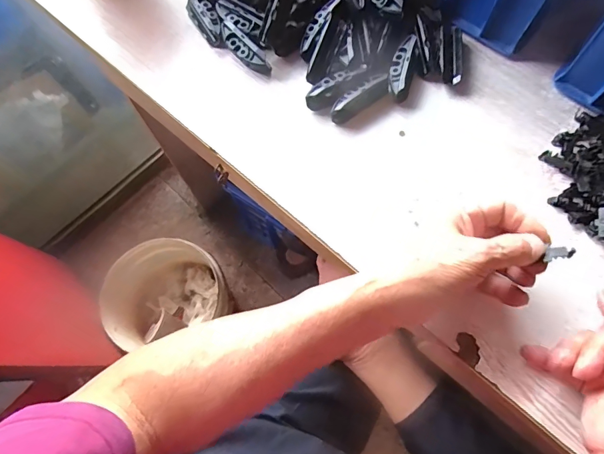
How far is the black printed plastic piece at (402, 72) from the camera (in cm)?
41.0
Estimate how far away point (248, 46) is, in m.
0.413
